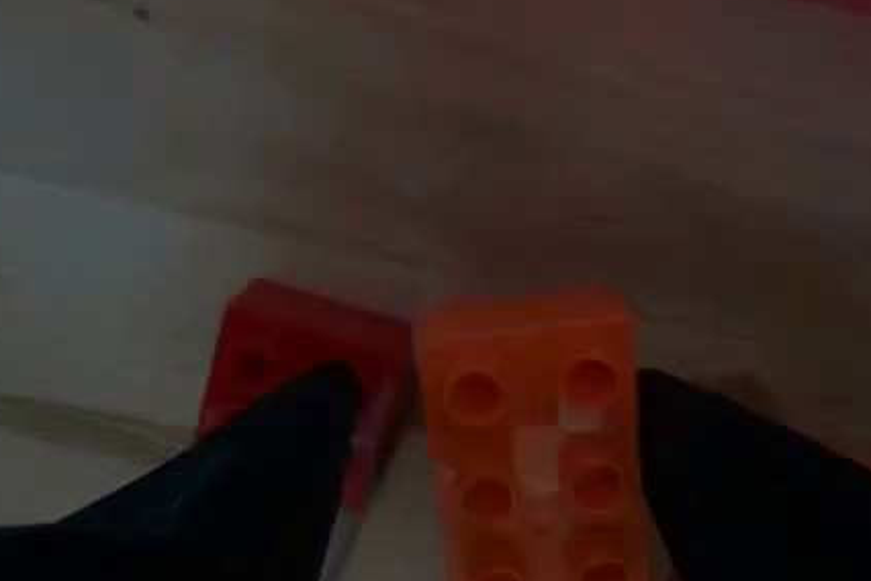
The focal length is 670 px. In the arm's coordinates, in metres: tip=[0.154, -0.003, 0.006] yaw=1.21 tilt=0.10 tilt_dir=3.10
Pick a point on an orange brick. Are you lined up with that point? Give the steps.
Orange brick: at (540, 455)
Where the gripper would land: (499, 387)
Offset right in the image ≈ 0.006 m
Offset up in the image ≈ -0.003 m
Image right, in the arm's axes = (cos(yaw), sin(yaw)) = (cos(1.21), sin(1.21)) = (0.353, 0.936)
Image up, in the arm's axes = (-sin(yaw), cos(yaw)) = (-0.936, 0.353)
Move = offset right × image right + offset up × image up = 0.006 × (0.353, 0.936) + (-0.003) × (-0.936, 0.353) = (0.005, 0.005) m
Goal = tip + move = (0.154, -0.003) + (0.005, 0.005) = (0.159, 0.002) m
Length of the move = √(0.005² + 0.005²) = 0.007 m
Lined up (within 0.02 m)? 0.007 < 0.02, so yes
